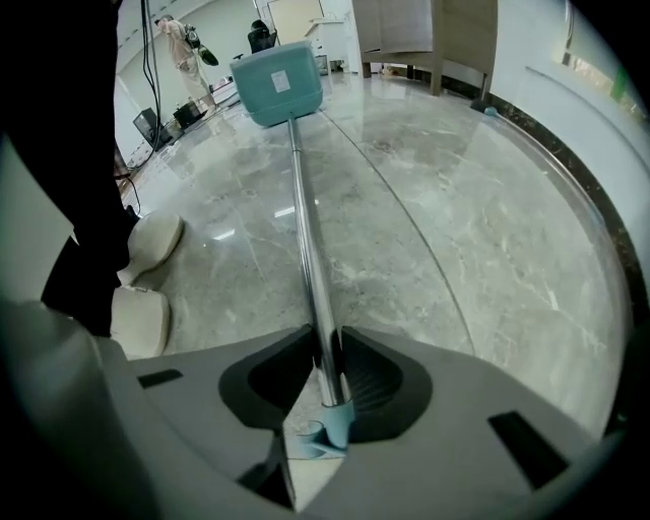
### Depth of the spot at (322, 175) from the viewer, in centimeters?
22.8 centimeters.

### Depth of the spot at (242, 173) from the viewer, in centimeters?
28.1 centimeters.

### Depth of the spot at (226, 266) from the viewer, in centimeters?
17.9 centimeters.

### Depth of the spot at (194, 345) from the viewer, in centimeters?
13.8 centimeters.

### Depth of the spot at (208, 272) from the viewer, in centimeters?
18.1 centimeters.

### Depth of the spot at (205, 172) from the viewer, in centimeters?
34.2 centimeters.

